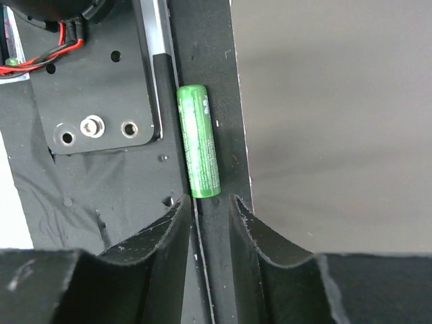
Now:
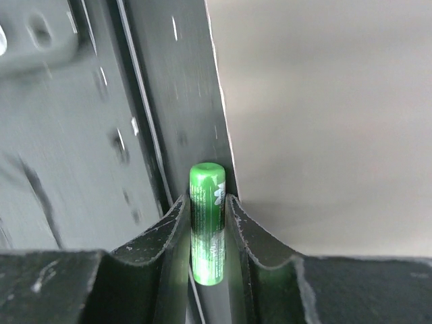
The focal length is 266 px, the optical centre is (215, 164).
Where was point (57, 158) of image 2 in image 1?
[121, 211]
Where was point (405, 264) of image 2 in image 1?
on the gripper
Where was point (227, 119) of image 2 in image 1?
[252, 193]
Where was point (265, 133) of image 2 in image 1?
[279, 205]
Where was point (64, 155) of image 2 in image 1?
[127, 210]
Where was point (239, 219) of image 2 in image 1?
on the gripper
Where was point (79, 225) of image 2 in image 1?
hidden
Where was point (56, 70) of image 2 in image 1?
[132, 150]
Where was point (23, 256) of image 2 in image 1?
on the gripper
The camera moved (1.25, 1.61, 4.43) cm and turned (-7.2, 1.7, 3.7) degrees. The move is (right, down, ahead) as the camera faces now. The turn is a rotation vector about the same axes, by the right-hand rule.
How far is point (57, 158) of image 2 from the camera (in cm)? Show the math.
In image 1: (121, 211)
Lens distortion: small
Without the rotation = (121, 211) rotated by (7.2, -1.7, -3.7) degrees = (116, 184)
Disparity in x = 116 - 57 = 59 px
Pixels from centre = 116 - 215 = -99 px
Depth = (focal length * move right - pixels from centre * move ahead) / disparity = (266 * 1.25 - (-99) * 4.43) / 59 = (332.5 - (-438.57)) / 59 = 771.07 / 59 = 13.1 cm
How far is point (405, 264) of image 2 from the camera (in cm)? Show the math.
In image 1: it moves with the camera, so can't triangulate
Estimated depth ~ 3.4 cm
